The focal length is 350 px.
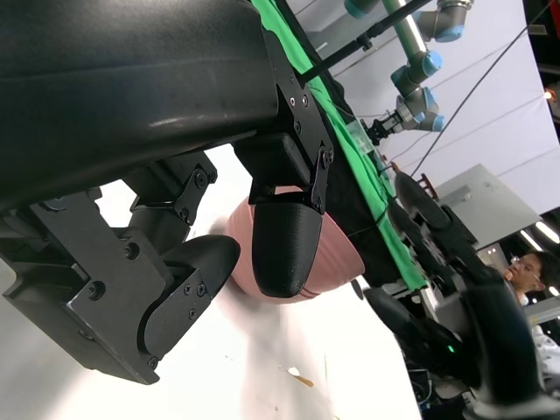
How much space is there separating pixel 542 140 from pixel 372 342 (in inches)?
92.03

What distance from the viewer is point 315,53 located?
1.280 metres

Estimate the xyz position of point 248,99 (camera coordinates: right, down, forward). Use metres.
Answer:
(-0.009, -0.028, 0.087)

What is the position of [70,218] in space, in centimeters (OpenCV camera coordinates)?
(-4.4, 0.2, 7.0)

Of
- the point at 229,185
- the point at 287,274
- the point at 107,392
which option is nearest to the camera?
the point at 287,274

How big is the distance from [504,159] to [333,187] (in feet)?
6.101

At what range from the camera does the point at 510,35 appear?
1.937m

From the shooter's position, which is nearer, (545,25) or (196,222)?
(196,222)

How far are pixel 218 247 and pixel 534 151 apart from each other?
276.9 centimetres

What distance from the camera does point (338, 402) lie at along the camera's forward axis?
39.7 centimetres

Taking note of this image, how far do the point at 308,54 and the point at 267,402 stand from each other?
113.2cm

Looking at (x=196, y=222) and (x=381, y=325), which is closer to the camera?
(x=196, y=222)

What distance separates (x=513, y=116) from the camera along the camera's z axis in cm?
217.8

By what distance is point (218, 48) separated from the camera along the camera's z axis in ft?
0.255

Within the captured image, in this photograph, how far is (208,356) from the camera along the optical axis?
0.837 ft

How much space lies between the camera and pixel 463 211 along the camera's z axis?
1.663 meters

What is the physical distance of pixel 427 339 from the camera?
26.9 cm

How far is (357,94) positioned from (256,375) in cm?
194.8

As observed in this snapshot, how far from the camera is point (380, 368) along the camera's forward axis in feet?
1.954

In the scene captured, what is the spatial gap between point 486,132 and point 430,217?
2.364 m

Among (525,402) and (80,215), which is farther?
(525,402)

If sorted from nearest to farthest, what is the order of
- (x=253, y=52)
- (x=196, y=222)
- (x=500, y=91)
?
(x=253, y=52), (x=196, y=222), (x=500, y=91)

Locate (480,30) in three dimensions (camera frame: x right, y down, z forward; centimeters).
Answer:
(109.8, -100.8, 192.3)
